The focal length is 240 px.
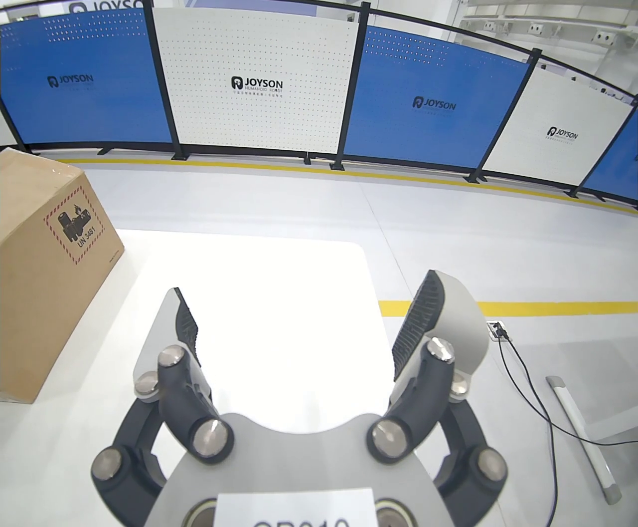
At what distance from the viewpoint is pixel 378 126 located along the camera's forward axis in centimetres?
213.3

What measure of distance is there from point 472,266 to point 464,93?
1.59 meters

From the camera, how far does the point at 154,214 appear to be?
1.57 meters

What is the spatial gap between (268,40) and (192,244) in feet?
6.59

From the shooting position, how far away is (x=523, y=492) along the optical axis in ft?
2.49

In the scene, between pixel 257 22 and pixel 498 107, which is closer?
pixel 257 22

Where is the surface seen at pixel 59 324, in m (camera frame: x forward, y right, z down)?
(0.326, -0.351, 0.078)

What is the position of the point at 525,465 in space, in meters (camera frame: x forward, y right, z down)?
(0.816, 0.792, 0.721)

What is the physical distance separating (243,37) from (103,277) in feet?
6.89

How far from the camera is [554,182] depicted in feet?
8.44

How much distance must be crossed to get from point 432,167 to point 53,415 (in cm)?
293.0

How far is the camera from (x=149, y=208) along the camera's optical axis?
5.283 feet

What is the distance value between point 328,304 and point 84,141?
9.592 ft

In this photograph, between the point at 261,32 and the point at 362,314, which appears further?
the point at 261,32

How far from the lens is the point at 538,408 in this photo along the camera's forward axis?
95.5 cm

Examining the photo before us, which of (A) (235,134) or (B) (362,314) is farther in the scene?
(A) (235,134)

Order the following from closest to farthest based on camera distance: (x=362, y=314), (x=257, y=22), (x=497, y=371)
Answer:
(x=362, y=314)
(x=497, y=371)
(x=257, y=22)

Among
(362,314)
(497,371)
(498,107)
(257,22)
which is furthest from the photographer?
(498,107)

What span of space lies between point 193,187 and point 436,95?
2173 millimetres

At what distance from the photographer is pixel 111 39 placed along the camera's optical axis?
1.57 meters

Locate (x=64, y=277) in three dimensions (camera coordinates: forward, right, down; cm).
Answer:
(33.2, -34.9, 1.4)

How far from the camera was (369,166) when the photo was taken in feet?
7.95

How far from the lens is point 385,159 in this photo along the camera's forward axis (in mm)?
2366
